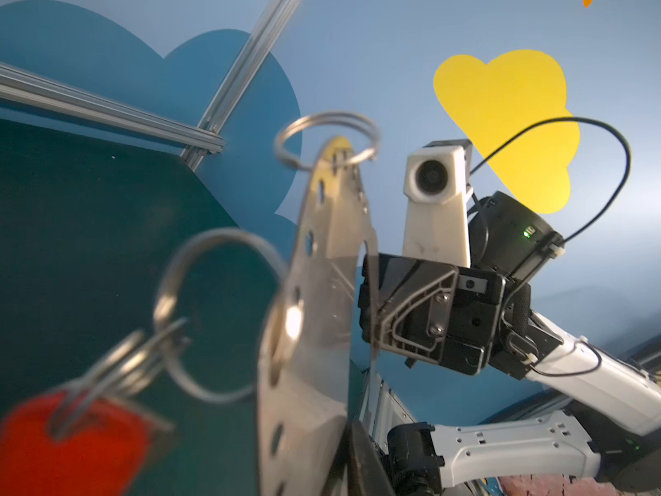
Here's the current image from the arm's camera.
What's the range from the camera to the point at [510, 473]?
36 centimeters
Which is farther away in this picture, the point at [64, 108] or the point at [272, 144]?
the point at [272, 144]
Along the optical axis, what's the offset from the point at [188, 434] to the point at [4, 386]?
-8 centimeters
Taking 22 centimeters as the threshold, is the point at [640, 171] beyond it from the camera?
yes
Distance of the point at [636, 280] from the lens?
56 centimeters
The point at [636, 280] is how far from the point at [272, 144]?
81 centimeters
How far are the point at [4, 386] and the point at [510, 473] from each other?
58 centimeters
